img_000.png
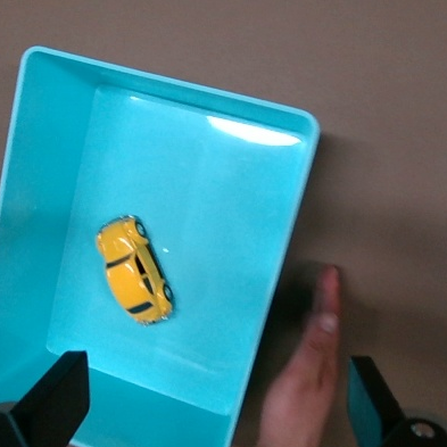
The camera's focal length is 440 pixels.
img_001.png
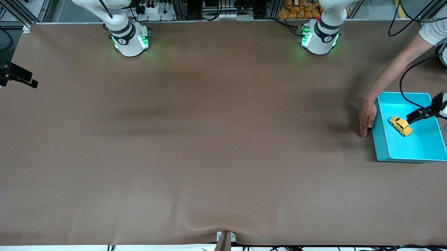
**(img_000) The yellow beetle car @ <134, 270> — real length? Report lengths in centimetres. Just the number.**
10.8

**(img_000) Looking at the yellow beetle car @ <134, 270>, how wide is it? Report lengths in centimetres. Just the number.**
4.9

